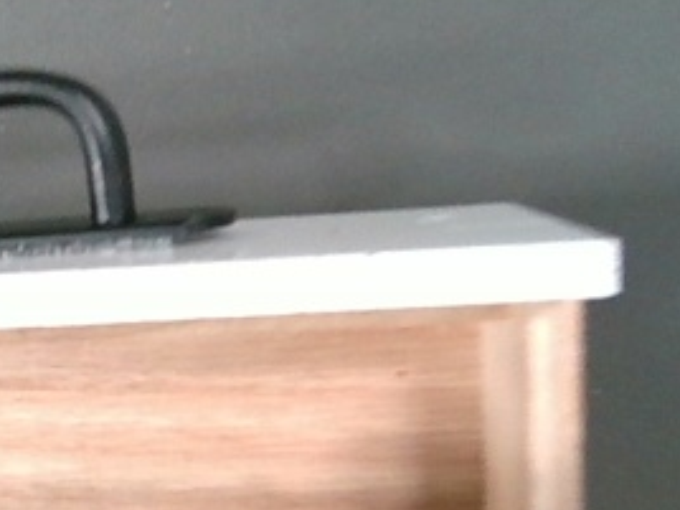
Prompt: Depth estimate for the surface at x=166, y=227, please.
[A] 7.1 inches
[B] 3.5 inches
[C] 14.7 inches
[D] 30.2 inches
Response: [A]

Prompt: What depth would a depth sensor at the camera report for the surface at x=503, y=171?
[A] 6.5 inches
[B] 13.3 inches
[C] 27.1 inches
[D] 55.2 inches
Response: [B]

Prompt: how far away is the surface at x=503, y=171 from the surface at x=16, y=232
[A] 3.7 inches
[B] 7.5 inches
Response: [B]

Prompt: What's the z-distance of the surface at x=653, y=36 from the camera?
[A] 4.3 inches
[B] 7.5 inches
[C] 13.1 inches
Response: [C]

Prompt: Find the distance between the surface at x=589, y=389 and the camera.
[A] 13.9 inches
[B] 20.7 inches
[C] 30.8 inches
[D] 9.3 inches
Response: [A]

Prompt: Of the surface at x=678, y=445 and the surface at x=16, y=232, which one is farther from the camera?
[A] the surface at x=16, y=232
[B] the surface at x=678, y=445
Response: [B]

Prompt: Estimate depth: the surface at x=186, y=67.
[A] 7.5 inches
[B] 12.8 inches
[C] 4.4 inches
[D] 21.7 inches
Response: [B]

